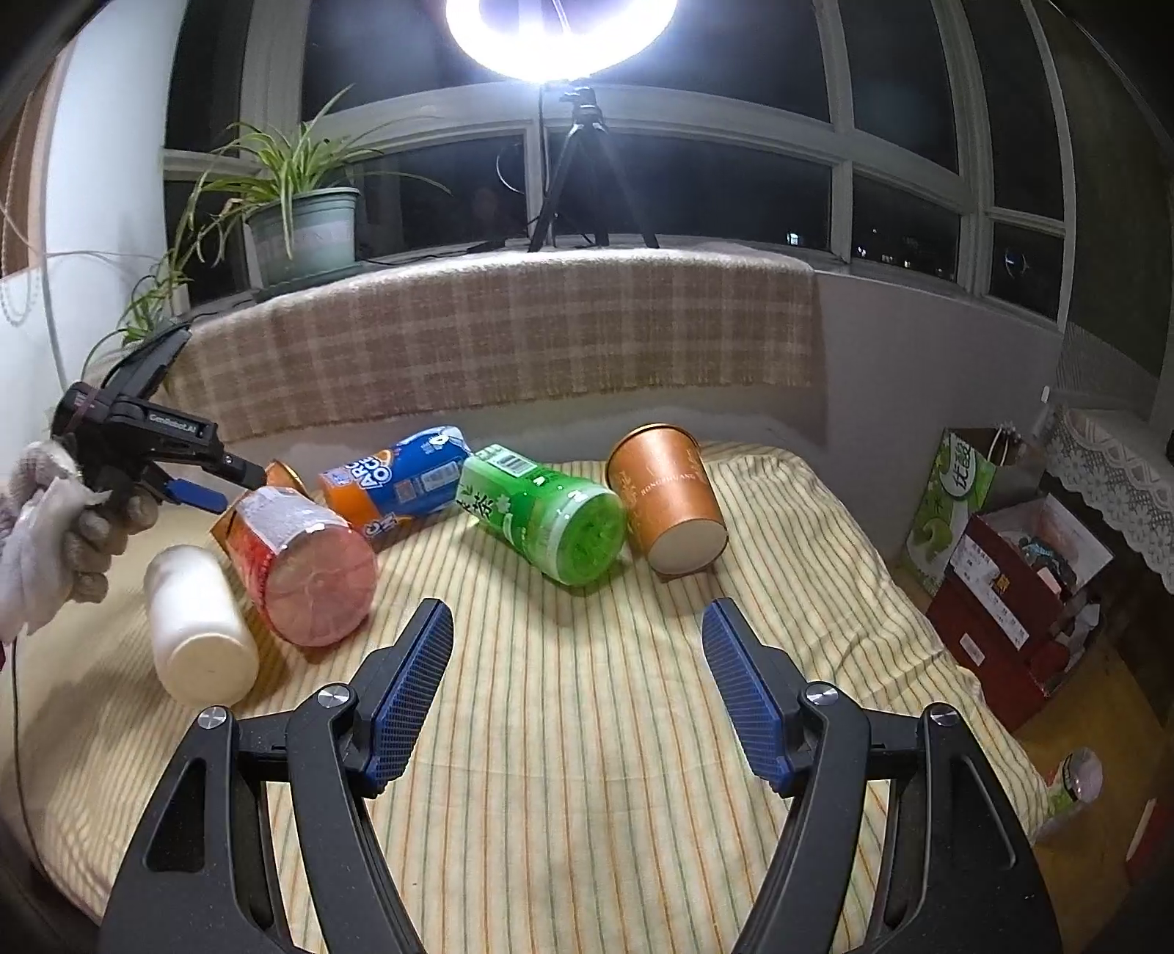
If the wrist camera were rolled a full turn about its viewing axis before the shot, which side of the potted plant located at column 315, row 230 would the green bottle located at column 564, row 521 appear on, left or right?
right

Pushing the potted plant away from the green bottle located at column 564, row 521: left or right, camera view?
left

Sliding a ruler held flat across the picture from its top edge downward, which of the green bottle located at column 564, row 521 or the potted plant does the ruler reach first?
the potted plant

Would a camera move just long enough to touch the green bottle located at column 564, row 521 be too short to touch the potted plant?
yes

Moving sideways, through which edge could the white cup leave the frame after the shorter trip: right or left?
left

